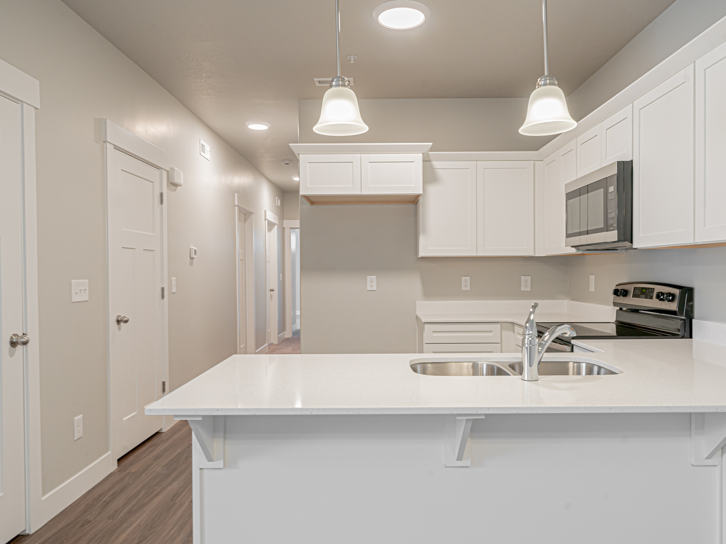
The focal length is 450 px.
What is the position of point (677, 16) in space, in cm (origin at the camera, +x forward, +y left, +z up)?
(236, -169, 137)

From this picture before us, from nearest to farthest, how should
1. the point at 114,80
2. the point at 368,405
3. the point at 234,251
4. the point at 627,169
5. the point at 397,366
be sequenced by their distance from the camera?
1. the point at 368,405
2. the point at 397,366
3. the point at 627,169
4. the point at 114,80
5. the point at 234,251

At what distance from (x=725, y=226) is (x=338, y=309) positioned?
268cm

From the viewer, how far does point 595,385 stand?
144 cm

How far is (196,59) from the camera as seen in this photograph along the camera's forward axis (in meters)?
3.09

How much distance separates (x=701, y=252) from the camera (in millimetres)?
2174

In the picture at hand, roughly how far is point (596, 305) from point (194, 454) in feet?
9.44

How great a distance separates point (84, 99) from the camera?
2637 millimetres

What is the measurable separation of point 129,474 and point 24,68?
92.0 inches

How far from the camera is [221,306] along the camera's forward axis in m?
5.04

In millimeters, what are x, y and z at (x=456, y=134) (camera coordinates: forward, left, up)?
(3759, -794, 1155)

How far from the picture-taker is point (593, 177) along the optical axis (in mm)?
2490

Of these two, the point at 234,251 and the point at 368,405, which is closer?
the point at 368,405

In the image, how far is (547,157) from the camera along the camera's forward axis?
129 inches

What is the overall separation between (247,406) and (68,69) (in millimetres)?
2304

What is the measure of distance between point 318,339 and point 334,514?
2.30 meters

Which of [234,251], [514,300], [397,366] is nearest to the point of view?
[397,366]

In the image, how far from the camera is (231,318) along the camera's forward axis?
5.44m

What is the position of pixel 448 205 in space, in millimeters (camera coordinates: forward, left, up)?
(3427, -662, 514)

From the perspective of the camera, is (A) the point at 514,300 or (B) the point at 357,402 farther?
(A) the point at 514,300

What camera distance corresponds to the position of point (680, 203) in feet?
6.16

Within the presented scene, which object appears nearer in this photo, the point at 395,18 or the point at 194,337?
the point at 395,18

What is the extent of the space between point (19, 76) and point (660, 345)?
3.27 m
